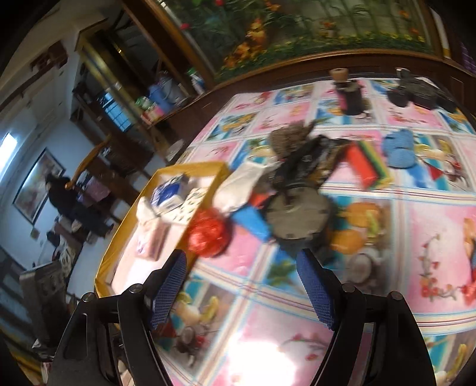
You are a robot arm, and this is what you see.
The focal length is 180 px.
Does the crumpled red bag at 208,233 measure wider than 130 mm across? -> nope
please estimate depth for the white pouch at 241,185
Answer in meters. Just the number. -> 0.237
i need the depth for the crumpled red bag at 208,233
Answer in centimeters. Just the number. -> 22.2
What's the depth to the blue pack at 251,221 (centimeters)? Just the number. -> 21.7
